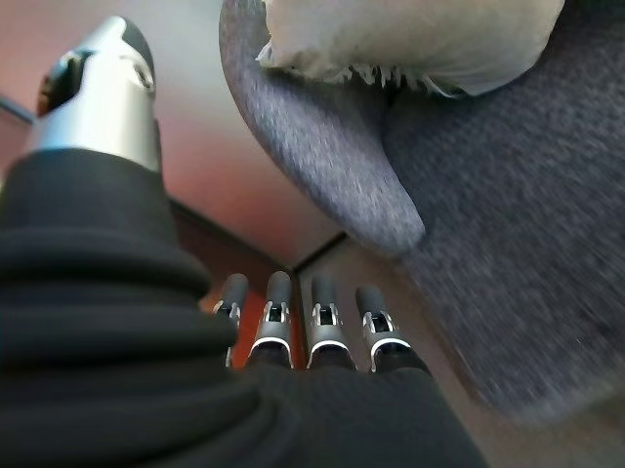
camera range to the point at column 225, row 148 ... 83 cm
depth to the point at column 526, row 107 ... 32 cm
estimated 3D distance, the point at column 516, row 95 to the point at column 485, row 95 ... 4 cm
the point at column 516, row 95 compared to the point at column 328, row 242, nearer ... the point at column 516, row 95
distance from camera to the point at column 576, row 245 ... 24 cm
